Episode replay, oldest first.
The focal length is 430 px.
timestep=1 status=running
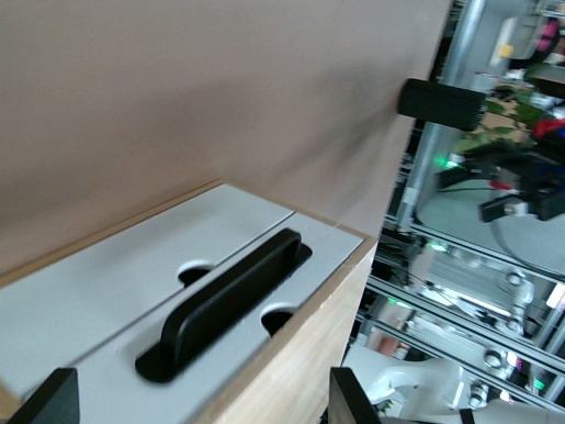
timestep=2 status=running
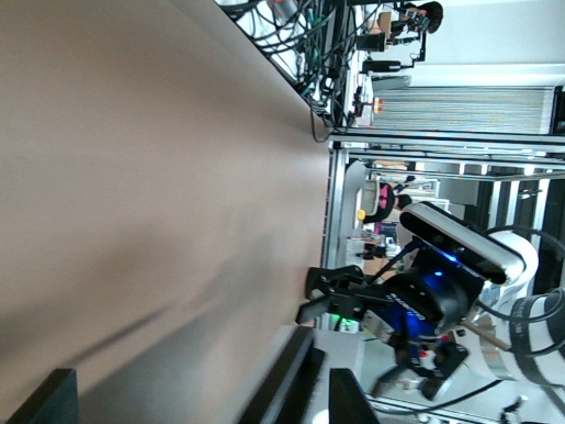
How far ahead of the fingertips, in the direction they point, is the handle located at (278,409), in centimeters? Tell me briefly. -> 12cm more.
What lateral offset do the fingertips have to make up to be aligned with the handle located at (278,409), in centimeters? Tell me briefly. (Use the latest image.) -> Something like 4cm right.
